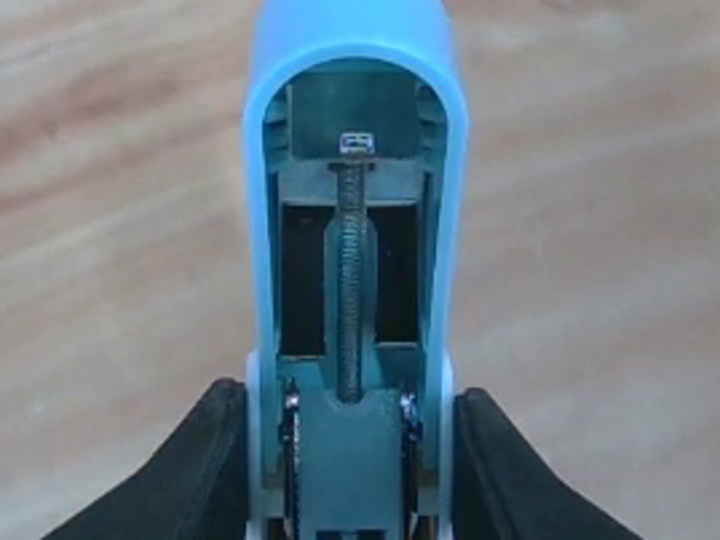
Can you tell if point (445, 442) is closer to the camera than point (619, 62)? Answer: Yes
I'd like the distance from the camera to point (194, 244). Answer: ~23.0 centimeters
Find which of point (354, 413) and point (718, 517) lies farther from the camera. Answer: Point (718, 517)
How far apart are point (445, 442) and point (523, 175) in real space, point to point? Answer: ~10.6 centimeters
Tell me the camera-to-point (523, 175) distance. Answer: ~23.6 centimeters
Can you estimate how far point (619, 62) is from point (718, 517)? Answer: ~9.5 centimeters
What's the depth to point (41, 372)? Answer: ~22.4 centimeters
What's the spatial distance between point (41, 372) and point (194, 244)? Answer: ~3.9 centimeters
